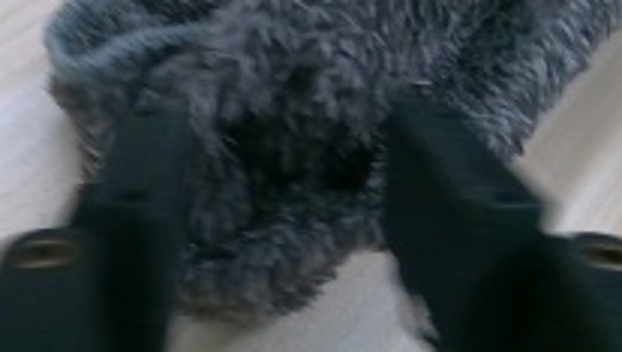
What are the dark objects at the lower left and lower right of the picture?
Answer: They are the fingers or jaws of the gripper.
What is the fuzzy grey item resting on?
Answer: It is resting on a pale, light-coloured surface.
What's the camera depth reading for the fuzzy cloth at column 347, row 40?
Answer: approx. 11.6 centimetres
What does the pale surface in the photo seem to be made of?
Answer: It seems to be made of wood or a wood-look material.
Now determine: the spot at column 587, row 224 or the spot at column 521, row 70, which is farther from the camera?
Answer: the spot at column 587, row 224
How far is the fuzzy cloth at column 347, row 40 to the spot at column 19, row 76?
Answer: approx. 9.1 centimetres
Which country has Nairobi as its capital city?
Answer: Nairobi is the capital city of Kenya.
